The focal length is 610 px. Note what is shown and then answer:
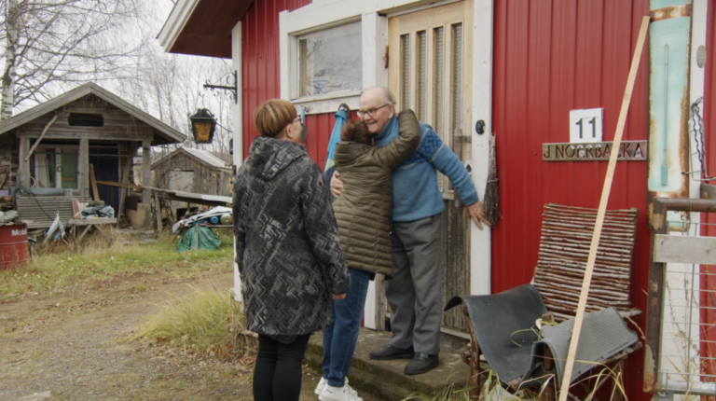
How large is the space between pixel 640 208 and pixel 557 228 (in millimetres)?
436

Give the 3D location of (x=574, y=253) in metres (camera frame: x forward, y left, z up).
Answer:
(3.32, -1.18, -0.29)

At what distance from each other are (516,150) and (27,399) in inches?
147

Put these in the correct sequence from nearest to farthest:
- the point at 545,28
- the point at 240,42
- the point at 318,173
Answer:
the point at 318,173 → the point at 545,28 → the point at 240,42

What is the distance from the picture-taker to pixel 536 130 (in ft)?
12.0

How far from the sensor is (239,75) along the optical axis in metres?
6.25

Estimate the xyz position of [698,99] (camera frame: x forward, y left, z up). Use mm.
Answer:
(3025, -1688, 501)

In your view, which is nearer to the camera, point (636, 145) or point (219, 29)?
point (636, 145)

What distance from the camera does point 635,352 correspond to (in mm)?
3260

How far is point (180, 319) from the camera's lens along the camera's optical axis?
18.4 feet

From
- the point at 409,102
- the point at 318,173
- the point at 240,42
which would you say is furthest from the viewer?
the point at 240,42

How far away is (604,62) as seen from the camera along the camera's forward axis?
3.33 metres

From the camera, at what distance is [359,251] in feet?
11.3

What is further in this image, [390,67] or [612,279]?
[390,67]

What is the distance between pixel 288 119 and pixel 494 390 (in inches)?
64.4

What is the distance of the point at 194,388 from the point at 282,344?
175 cm

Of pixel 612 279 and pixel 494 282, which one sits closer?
pixel 612 279

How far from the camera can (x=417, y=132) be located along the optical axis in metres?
3.48

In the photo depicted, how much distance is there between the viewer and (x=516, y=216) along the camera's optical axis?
12.4ft

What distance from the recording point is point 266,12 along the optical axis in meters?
5.77

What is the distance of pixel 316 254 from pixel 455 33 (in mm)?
2076

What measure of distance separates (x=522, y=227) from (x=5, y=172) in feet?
44.5

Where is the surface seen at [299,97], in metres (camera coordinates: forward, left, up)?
(5.45, 0.52, 0.92)
